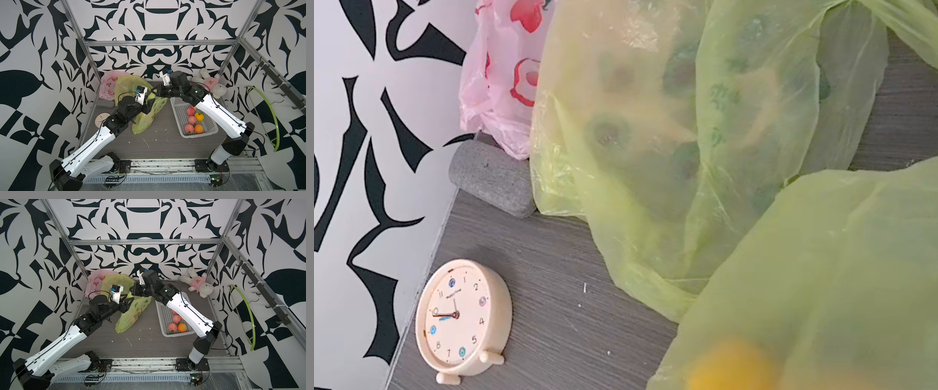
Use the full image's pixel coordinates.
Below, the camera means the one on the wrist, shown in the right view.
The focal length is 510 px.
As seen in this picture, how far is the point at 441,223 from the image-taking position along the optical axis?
2.361 ft

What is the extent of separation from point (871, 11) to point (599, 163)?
23.1 cm

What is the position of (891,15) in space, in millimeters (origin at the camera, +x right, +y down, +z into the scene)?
(181, -119, 444)

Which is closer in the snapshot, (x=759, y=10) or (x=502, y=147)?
(x=759, y=10)

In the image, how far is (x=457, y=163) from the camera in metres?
0.62

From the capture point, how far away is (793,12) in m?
0.48

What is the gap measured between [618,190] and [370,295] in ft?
1.28

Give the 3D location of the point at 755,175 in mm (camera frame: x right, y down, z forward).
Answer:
(97, -13, 462)

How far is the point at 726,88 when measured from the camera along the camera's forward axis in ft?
1.60

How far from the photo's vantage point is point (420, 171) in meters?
0.68

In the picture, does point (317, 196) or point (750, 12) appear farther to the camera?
point (317, 196)

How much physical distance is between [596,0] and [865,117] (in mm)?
256

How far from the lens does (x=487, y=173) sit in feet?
1.94

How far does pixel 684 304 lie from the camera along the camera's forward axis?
43.3 centimetres

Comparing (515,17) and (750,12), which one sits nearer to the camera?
(750,12)

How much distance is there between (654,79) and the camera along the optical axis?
0.53 m

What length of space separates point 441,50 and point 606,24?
278 mm

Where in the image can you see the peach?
[730, 382]
